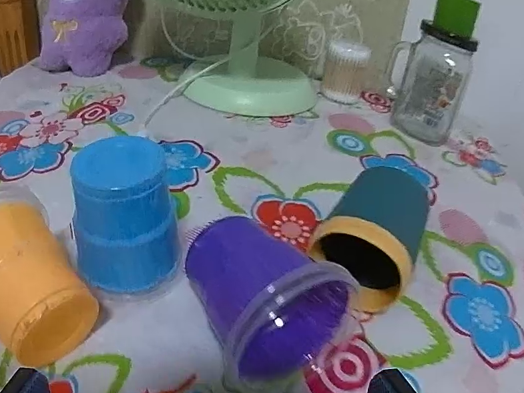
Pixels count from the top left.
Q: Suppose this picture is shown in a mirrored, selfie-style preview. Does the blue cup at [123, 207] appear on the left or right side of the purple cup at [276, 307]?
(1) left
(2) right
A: (2)
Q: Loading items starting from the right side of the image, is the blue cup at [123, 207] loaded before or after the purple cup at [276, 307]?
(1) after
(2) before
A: (1)
